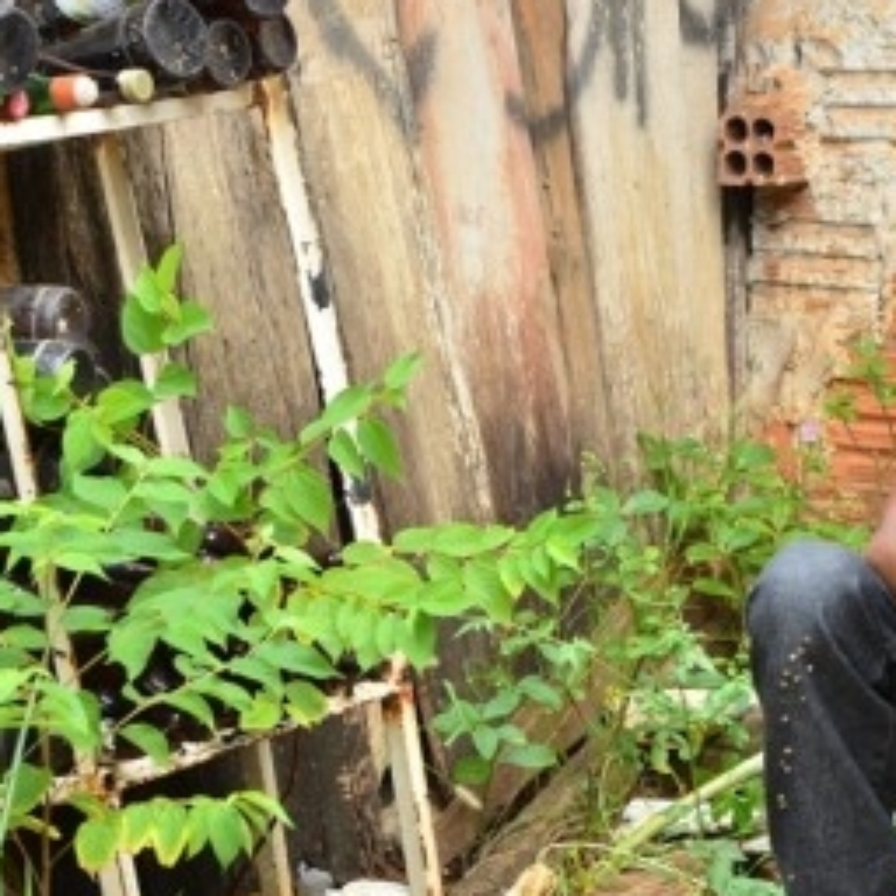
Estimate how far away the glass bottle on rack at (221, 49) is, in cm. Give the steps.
Edges: (221, 17), (221, 90)
Real size ≈ 11.0 cm
Size in pixels = 90 − 17 = 73 px
Focal length ≈ 3060 px
Depth = focal length × real size / size in pixels = 3060 × 11.0 / 73 = 461.1 cm
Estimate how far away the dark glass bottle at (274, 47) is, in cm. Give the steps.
Edges: (270, 17), (278, 76)
Real size ≈ 9.1 cm
Size in pixels = √((278 − 270)² + (76 − 17)²) = 60 px
Depth = focal length × real size / size in pixels = 3060 × 9.1 / 60 = 464.1 cm
